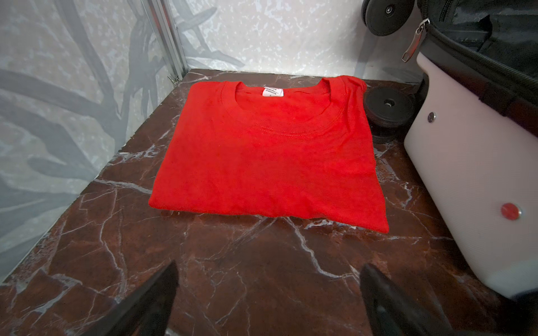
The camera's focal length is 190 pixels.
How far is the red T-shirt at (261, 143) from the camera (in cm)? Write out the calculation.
Physical span ≈ 23.9 cm
Edge pixels: (174, 134), (373, 155)
Span in pixels = √((373 − 174)² + (155 − 134)²) = 200 px
Depth = focal length × physical span / span in pixels = 190 × 23.9 / 200 = 22.7 cm
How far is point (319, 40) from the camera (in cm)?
36.5
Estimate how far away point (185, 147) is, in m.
0.22
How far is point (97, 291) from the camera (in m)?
0.15
